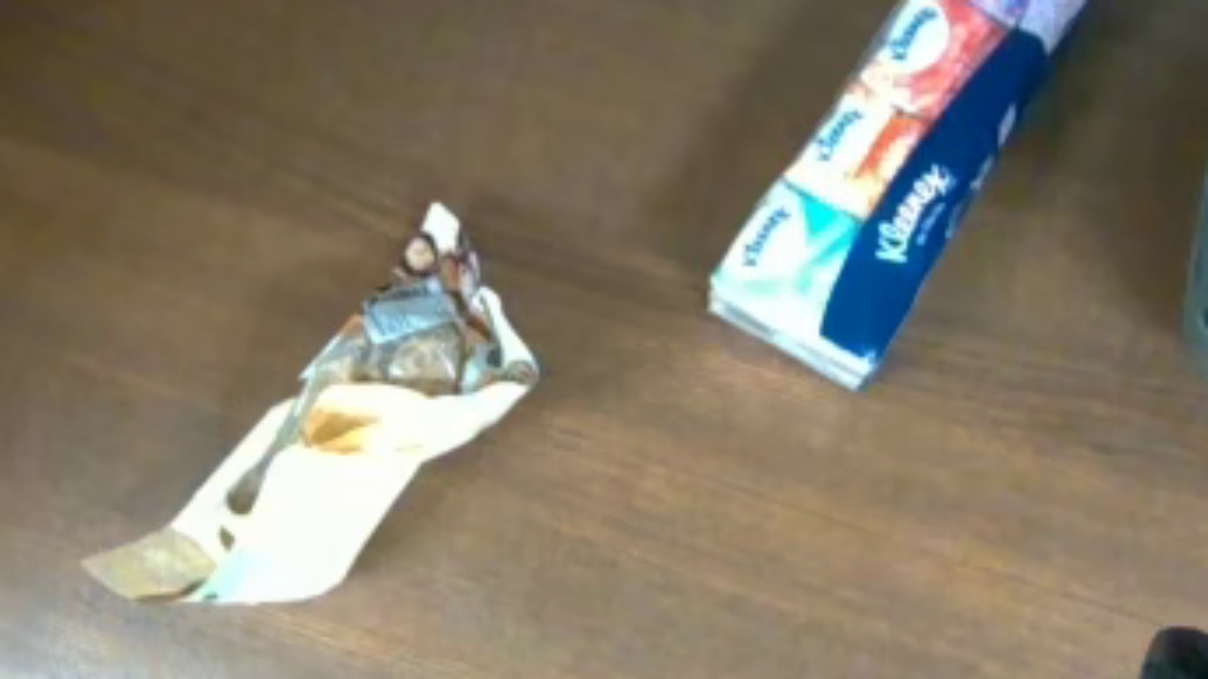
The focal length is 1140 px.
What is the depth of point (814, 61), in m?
0.55
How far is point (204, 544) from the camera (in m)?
0.48
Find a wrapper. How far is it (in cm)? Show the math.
Location: (425, 369)
Edges: (183, 601), (490, 288)
Apparent span = √((490 − 183)² + (601 − 288)²) = 438 px
True span ≈ 17.1 cm
Distance from the camera = focal length × true span ÷ apparent span = 1140 × 17.1 ÷ 438 = 44.5 cm
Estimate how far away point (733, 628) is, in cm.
46.9
